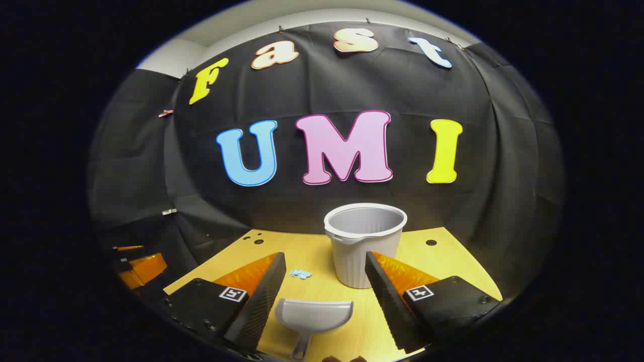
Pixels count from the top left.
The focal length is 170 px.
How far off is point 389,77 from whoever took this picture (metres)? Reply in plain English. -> The depth of point 389,77 is 0.472 m.
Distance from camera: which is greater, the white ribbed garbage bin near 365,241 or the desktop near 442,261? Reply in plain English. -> Of the white ribbed garbage bin near 365,241 and the desktop near 442,261, the more distant from the viewpoint is the desktop.
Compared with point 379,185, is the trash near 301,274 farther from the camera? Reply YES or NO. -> NO
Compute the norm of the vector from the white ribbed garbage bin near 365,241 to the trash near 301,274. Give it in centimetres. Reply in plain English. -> The distance from the white ribbed garbage bin near 365,241 to the trash near 301,274 is 31.0 cm.
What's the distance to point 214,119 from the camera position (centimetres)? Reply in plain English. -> The distance between the lens and point 214,119 is 66.4 cm.
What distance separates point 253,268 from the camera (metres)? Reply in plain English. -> In camera coordinates, point 253,268 has a depth of 0.106 m.
